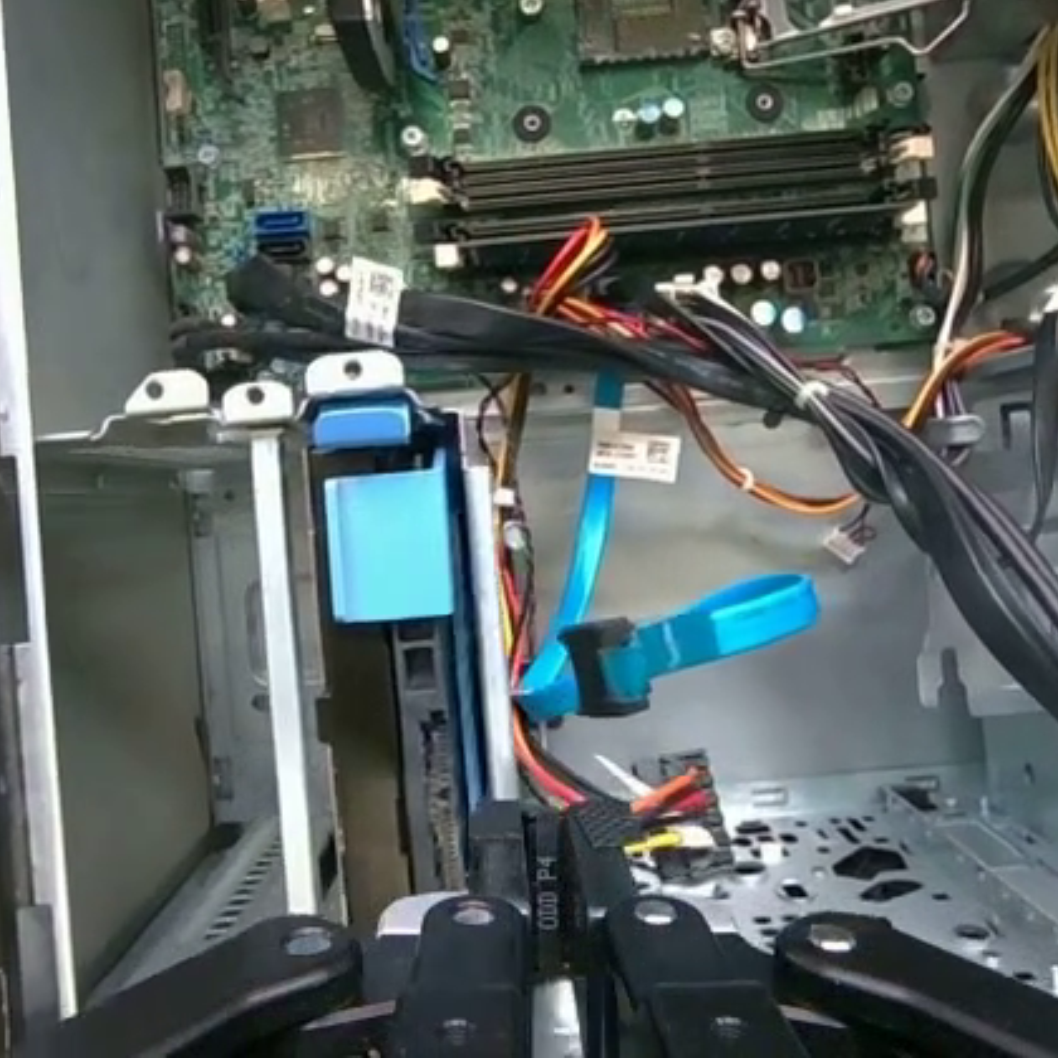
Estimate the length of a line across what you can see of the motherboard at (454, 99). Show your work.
Actual size ≈ 24.3 cm
Endpoints: (162, 99), (920, 99)
Apparent size = 920 - 162 = 758 px
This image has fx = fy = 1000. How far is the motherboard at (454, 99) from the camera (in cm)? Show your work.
Distance from the camera = focal length × actual size / apparent size = 1000 × 24.3 / 758 = 32.1 cm
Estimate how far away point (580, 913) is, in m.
0.125
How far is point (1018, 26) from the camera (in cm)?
30.6
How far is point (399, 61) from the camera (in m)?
0.307
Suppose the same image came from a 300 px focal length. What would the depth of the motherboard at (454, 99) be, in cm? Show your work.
Distance from the camera = focal length × actual size / apparent size = 300 × 24.3 / 758 = 9.6 cm
